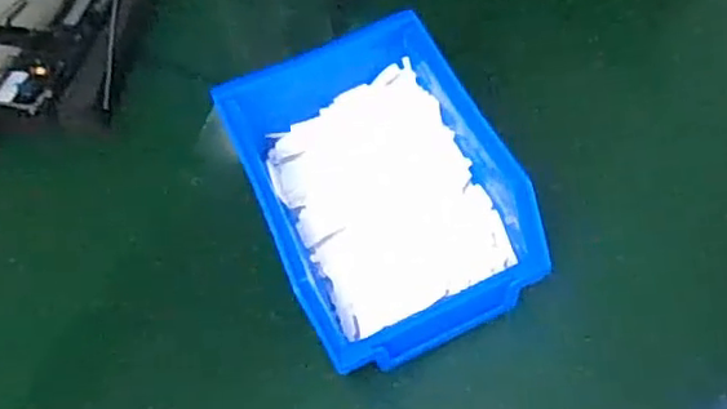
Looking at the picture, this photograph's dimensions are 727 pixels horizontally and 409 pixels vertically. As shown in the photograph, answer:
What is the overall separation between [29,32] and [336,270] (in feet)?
0.861

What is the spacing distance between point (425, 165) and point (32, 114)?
0.228 meters

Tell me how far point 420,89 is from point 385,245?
3.29 inches

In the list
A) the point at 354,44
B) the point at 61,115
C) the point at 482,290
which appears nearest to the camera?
the point at 482,290

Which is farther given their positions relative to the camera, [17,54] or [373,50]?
[17,54]

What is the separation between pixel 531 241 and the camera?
12.99 inches

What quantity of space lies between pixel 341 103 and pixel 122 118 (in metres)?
0.149

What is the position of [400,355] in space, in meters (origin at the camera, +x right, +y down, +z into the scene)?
(0.017, 0.066, 0.335)

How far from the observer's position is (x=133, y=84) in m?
0.471

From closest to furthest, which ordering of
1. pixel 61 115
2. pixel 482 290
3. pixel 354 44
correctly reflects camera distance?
1. pixel 482 290
2. pixel 354 44
3. pixel 61 115

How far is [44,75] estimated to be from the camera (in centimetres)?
45.9

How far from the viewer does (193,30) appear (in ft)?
1.618

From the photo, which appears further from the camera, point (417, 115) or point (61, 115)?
point (61, 115)

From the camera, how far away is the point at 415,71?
386 millimetres

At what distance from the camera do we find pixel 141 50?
0.477m

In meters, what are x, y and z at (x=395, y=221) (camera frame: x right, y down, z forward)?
(0.016, 0.008, 0.366)

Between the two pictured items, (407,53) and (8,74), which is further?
(8,74)

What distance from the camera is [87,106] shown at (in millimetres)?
456

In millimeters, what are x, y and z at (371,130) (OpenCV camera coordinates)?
(4, -37, 388)

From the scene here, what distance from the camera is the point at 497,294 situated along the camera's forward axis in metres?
0.336

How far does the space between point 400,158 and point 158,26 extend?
0.197 m

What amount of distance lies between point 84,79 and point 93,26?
3.7cm

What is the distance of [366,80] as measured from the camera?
0.390 m
